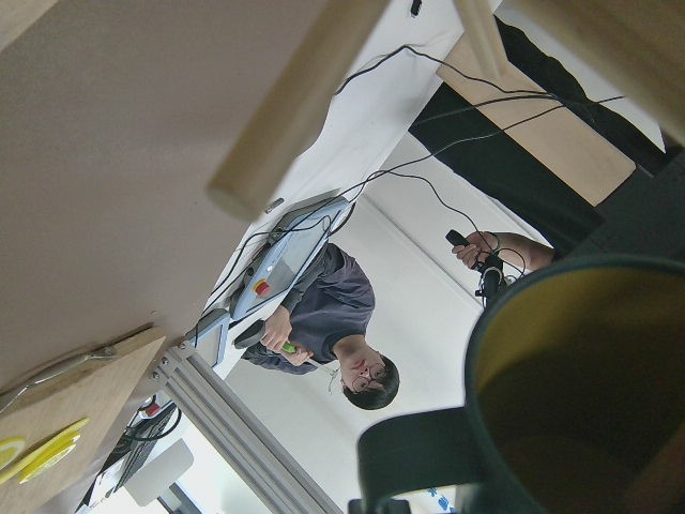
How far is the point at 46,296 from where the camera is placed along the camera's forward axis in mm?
334

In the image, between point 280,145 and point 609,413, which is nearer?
point 280,145

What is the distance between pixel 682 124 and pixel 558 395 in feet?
0.323

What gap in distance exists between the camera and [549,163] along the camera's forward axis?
0.926 meters

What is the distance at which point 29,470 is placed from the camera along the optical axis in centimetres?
47.4

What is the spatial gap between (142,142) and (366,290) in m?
1.509

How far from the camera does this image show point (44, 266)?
12.13 inches

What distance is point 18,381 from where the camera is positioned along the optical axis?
38.9cm

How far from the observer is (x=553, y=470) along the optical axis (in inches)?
6.68

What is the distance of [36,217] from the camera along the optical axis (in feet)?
0.893

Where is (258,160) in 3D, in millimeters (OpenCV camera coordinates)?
(-13, -15, 76)

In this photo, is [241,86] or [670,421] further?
[241,86]

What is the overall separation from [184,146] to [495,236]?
1.121 metres

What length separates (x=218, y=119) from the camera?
336mm

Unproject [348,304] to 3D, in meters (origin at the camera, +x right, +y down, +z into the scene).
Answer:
(0.019, 0.157, 1.754)

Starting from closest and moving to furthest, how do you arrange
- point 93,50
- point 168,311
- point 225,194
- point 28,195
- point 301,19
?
point 225,194 < point 93,50 < point 28,195 < point 301,19 < point 168,311

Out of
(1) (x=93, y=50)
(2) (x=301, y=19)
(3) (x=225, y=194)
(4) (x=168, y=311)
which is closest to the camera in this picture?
(3) (x=225, y=194)

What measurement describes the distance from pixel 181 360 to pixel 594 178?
76.4cm

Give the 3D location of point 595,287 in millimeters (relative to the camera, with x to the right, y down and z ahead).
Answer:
(70, 8, 138)

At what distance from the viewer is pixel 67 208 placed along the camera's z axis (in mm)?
285

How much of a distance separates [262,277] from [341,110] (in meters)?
0.375

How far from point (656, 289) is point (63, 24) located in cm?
23.4

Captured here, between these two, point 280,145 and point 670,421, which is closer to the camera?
point 280,145
